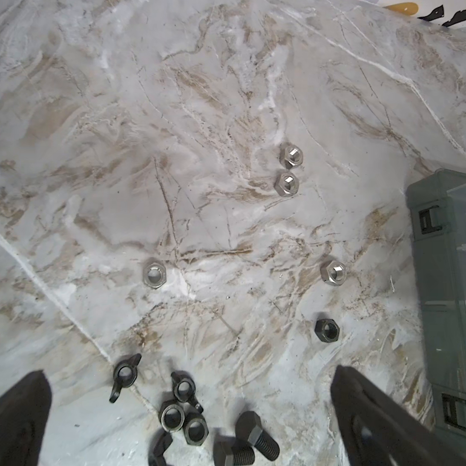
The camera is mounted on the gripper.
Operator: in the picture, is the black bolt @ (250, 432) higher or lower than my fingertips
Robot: lower
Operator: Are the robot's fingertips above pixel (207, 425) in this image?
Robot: yes
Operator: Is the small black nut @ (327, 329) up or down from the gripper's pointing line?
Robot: down
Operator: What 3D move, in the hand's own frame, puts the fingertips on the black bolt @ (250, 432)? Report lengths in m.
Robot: 0.052 metres to the right / 0.171 metres down / 0.085 metres forward
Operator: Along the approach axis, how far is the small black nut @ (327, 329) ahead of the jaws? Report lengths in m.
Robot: 0.166 metres
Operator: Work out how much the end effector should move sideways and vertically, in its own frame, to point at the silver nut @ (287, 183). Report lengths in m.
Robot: 0.115 metres to the right / 0.023 metres down
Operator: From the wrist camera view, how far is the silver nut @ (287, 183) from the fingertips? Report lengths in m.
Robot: 0.284 metres
